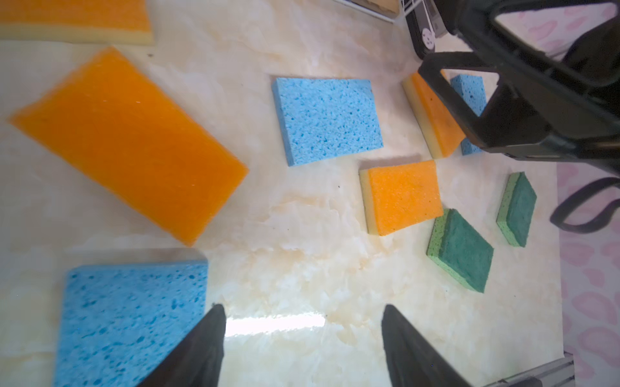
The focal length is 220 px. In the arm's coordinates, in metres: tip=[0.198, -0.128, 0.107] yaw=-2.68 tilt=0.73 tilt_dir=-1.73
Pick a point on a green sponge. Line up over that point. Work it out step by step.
Green sponge: at (459, 250)
Going straight down, the gripper lands at: (243, 270)
Error right in the image ≈ 0.288 m
Error up in the image ≈ 0.000 m
Image right, in the arm's axes = (cos(yaw), sin(yaw)) = (cos(-2.68), sin(-2.68)) = (-0.895, -0.445)
Image up, in the arm's axes = (-sin(yaw), cos(yaw)) = (0.445, -0.895)
Move = error right × image right + error up × image up = 0.288 × (-0.895, -0.445) + 0.000 × (0.445, -0.895) = (-0.258, -0.128) m
New position = tip + move = (0.198, -0.128) + (-0.258, -0.128) = (-0.060, -0.256) m
Length of the move = √((-0.258)² + (-0.128)²) = 0.288 m
Lined up before moving (within 0.02 m)? 0.288 ≥ 0.02, so no
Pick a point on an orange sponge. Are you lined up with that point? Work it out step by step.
Orange sponge: at (106, 120)
Going straight down, the gripper lands at: (243, 270)
Error right in the image ≈ -0.092 m
Error up in the image ≈ 0.098 m
Image right, in the arm's axes = (cos(yaw), sin(yaw)) = (cos(-2.68), sin(-2.68)) = (-0.895, -0.445)
Image up, in the arm's axes = (-sin(yaw), cos(yaw)) = (0.445, -0.895)
Move = error right × image right + error up × image up = -0.092 × (-0.895, -0.445) + 0.098 × (0.445, -0.895) = (0.126, -0.047) m
New position = tip + move = (0.198, -0.128) + (0.126, -0.047) = (0.324, -0.175) m
Length of the move = √(0.126² + (-0.047)²) = 0.134 m
Lined up (within 0.02 m)? 0.134 ≥ 0.02, so no
